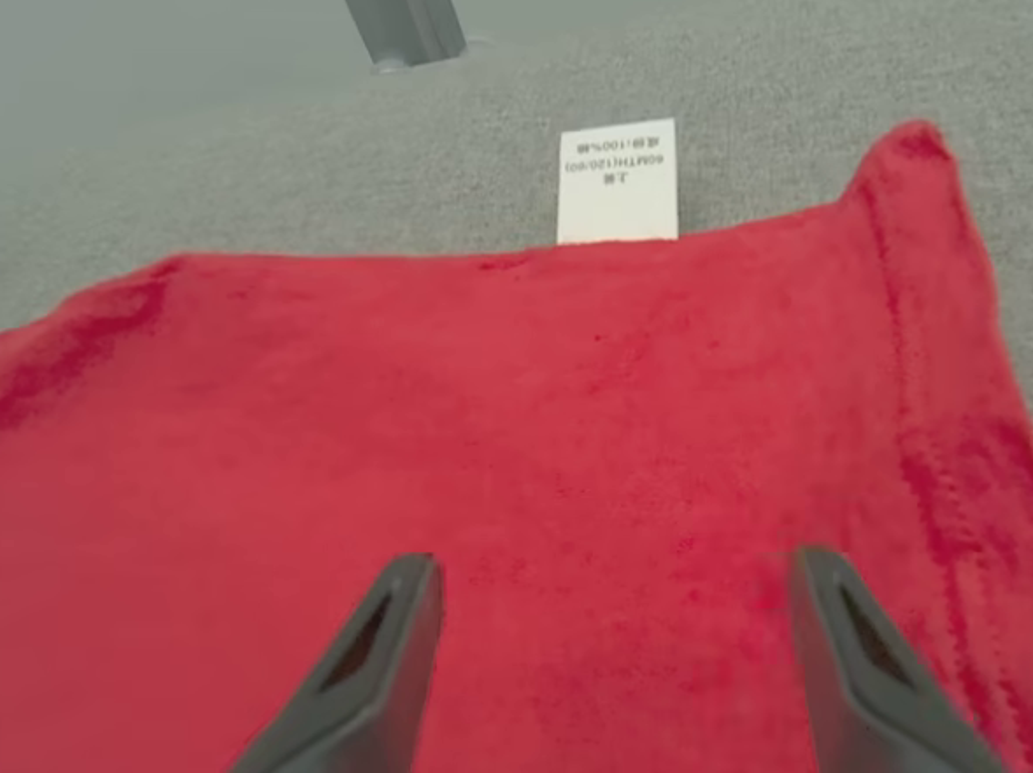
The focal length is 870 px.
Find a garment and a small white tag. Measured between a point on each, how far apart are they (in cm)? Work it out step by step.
Garment: pixel (14, 560), depth: about 18.0 cm
Small white tag: pixel (616, 162), depth: about 19.2 cm
Offset across the image: about 15.5 cm
Depth offset = 19.2 - 18.0 = 1.2 cm
Total distance = sqrt(offset across the image^2 + depth offset^2) = sqrt(15.5^2 + 1.2^2) = 15.5 cm
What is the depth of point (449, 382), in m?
0.171
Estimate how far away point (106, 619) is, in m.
0.165
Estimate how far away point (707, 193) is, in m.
0.205
